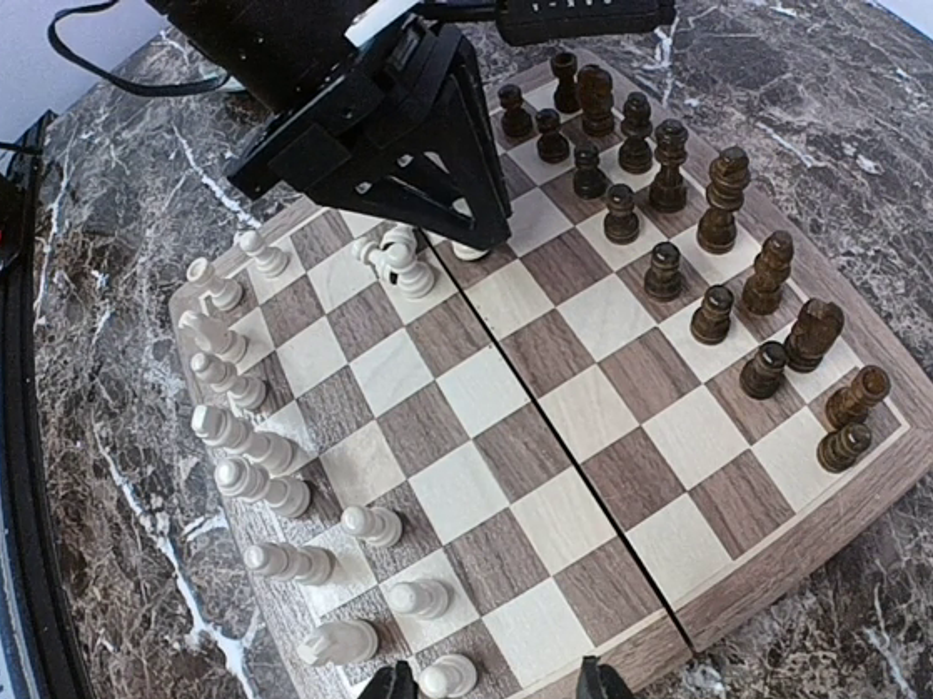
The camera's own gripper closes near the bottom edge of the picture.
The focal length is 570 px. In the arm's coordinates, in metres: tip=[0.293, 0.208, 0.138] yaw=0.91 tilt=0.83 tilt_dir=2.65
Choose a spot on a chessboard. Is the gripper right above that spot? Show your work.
Chessboard: at (581, 471)
Where the gripper would land: (550, 652)
Error right in the picture ≈ 0.013 m
Error up in the picture ≈ 0.066 m
Picture right, in the arm's axes = (cos(yaw), sin(yaw)) = (cos(0.91), sin(0.91)) = (0.614, 0.790)
Picture up, in the arm's axes = (-sin(yaw), cos(yaw)) = (-0.790, 0.614)
Move = error right * picture right + error up * picture up = 0.013 * (0.614, 0.790) + 0.066 * (-0.790, 0.614) = (-0.044, 0.051) m
Goal = tip + move = (0.293, 0.208) + (-0.044, 0.051) = (0.249, 0.259) m
Length of the move = sqrt((-0.044)^2 + 0.051^2) = 0.067 m
Lined up (within 0.02 m)? 0.067 >= 0.02, so no
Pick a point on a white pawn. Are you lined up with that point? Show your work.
White pawn: at (226, 291)
Where the gripper would land: (550, 652)
Error right in the picture ≈ -0.157 m
Error up in the picture ≈ 0.164 m
Picture right, in the arm's axes = (cos(yaw), sin(yaw)) = (cos(0.91), sin(0.91)) = (0.614, 0.790)
Picture up, in the arm's axes = (-sin(yaw), cos(yaw)) = (-0.790, 0.614)
Move = error right * picture right + error up * picture up = -0.157 * (0.614, 0.790) + 0.164 * (-0.790, 0.614) = (-0.226, -0.023) m
Goal = tip + move = (0.293, 0.208) + (-0.226, -0.023) = (0.067, 0.185) m
Length of the move = sqrt((-0.226)^2 + (-0.023)^2) = 0.227 m
Lined up (within 0.02 m)? 0.227 >= 0.02, so no
